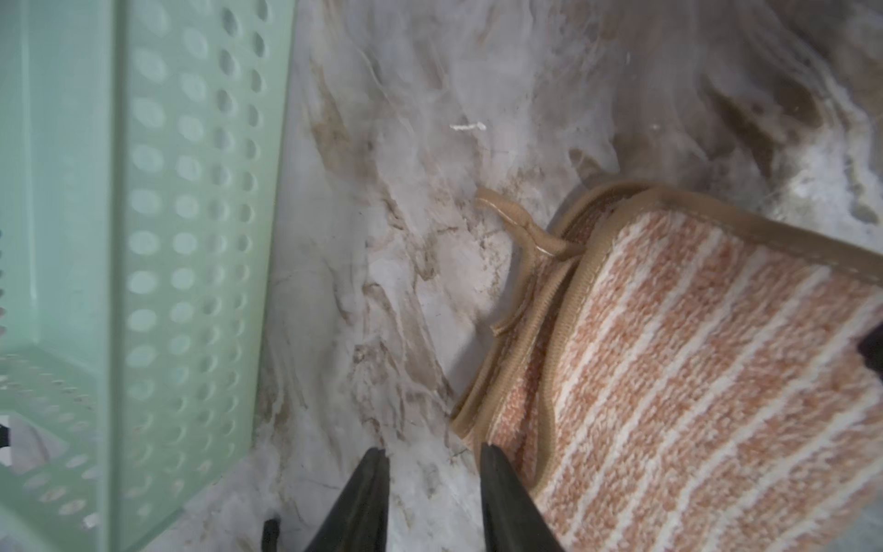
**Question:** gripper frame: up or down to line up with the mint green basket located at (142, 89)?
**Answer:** Up

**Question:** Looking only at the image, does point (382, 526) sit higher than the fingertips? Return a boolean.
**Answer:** False

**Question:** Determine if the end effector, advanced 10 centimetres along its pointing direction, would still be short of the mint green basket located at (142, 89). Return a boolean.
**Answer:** False

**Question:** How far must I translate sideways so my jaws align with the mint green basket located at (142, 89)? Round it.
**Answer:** 4 inches to the left

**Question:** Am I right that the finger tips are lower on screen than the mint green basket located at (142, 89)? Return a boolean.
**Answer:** True

